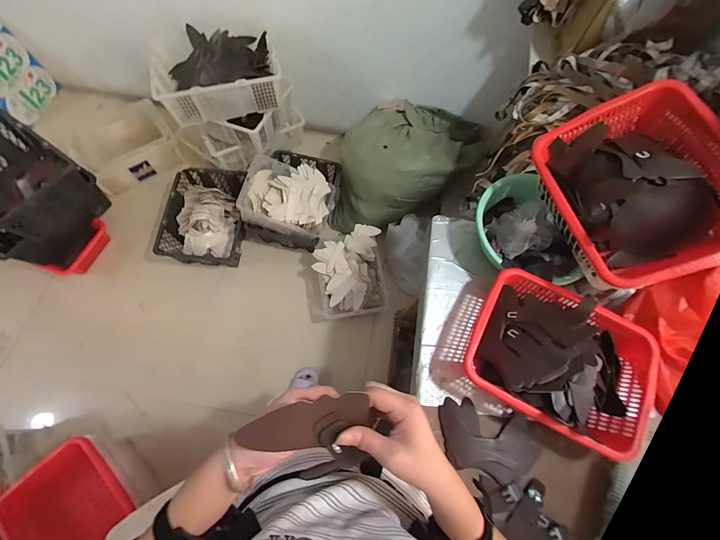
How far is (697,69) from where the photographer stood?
888 millimetres

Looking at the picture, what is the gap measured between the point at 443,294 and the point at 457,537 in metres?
0.592

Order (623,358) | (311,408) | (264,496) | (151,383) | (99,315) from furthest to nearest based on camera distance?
(99,315)
(151,383)
(623,358)
(264,496)
(311,408)

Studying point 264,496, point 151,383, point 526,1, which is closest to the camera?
point 264,496

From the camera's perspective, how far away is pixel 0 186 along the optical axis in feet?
4.663

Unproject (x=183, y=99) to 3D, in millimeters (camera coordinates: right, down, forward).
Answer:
(-676, -655, 1239)

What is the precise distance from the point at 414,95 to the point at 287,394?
1.740m

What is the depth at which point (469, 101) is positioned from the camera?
1.594 m

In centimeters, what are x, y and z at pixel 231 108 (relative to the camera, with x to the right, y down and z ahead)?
(-52.6, -66.4, 132.5)

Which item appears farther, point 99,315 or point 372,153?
point 99,315

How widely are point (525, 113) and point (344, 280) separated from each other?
916mm

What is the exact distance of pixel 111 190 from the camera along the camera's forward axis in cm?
172.2

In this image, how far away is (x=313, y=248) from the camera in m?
1.548

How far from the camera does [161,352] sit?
4.896 feet

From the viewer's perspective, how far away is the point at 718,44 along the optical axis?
94.5cm

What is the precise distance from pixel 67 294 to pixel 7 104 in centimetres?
114.2

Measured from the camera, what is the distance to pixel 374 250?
1479 mm

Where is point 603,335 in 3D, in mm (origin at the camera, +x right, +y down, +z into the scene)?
(589, 159, 780)

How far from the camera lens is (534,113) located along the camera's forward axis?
3.422 ft

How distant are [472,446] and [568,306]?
409mm

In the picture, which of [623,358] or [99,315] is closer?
[623,358]

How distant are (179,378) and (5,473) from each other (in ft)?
1.959

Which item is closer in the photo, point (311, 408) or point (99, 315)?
point (311, 408)
